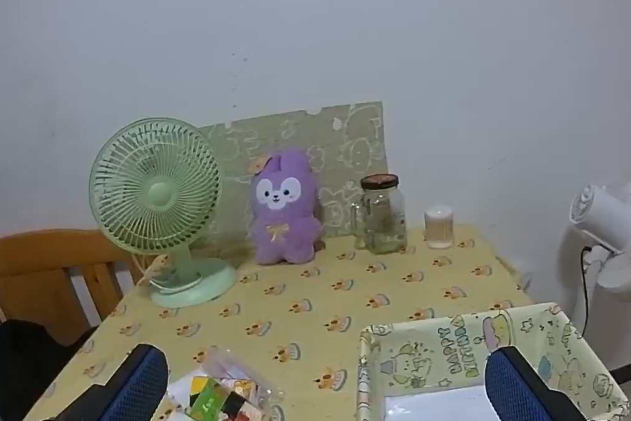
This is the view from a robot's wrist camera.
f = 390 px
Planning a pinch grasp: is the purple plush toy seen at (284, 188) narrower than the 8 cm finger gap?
no
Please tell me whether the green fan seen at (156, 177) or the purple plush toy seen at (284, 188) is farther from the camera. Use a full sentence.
Of the green fan seen at (156, 177) and the purple plush toy seen at (284, 188), the one with the larger depth is the purple plush toy.
